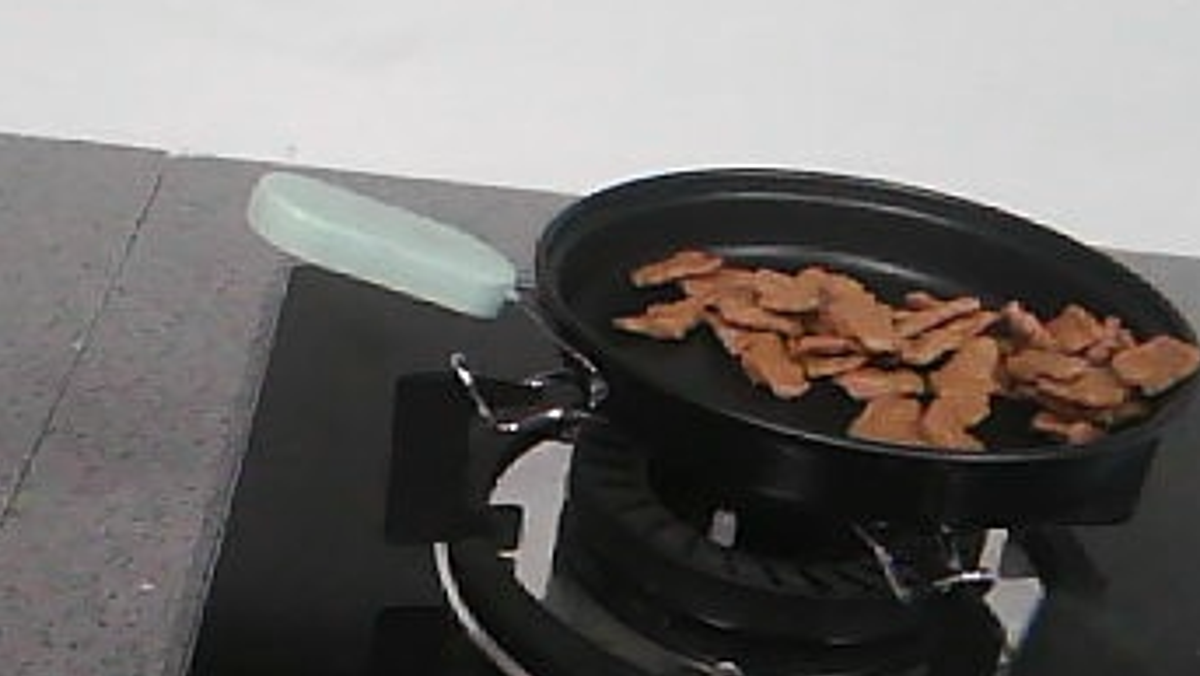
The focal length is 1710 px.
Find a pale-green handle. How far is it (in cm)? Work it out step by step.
Pixel: (351, 232)
Edge pixels: (254, 200), (512, 289)
Size in the image = √((512 - 254)² + (289 - 200)²) = 273 px
True size ≈ 6.2 cm
Depth = focal length · true size / size in the image = 1710 · 6.2 / 273 = 38.8 cm
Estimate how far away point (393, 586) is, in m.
0.457
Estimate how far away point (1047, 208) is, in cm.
71.8
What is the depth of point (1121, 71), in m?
0.687
